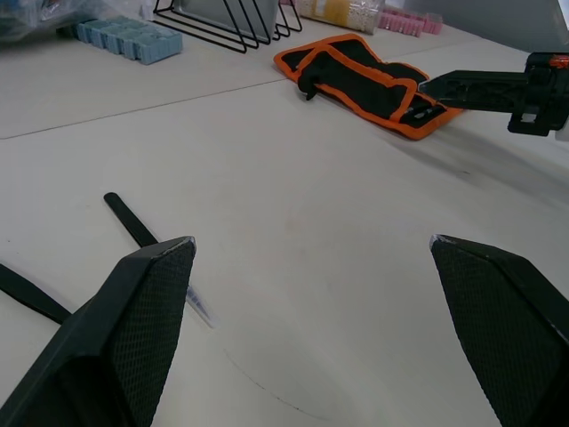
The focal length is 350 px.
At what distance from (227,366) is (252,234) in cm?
8.0

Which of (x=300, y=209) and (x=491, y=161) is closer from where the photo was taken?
(x=300, y=209)

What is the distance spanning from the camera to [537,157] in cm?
33.5

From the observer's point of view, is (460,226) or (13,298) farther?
(460,226)

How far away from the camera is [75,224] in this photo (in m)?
0.197

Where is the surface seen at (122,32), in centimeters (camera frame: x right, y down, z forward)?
(-17.7, -19.6, 38.3)

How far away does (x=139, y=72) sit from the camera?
0.355 metres

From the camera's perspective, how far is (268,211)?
0.227 meters

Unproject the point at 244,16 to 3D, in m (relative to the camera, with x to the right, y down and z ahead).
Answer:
(-0.053, -0.259, 0.465)

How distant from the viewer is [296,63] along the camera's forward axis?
0.406m

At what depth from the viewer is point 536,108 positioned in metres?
0.266

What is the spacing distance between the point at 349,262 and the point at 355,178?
8.6 centimetres

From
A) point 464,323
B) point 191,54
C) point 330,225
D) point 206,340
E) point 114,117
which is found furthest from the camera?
point 191,54

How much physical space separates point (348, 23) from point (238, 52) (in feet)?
0.832

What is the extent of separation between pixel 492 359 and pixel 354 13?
61.8 centimetres

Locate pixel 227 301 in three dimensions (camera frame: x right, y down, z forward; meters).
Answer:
(-0.028, 0.045, 0.175)

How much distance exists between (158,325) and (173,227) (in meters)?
0.138

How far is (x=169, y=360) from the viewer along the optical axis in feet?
0.268

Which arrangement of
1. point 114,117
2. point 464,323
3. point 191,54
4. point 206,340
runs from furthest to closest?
point 191,54 > point 114,117 > point 206,340 > point 464,323

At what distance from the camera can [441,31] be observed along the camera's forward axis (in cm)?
68.6

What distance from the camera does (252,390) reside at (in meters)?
0.145

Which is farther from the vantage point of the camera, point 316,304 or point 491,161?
point 491,161

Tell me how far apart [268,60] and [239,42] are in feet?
0.193
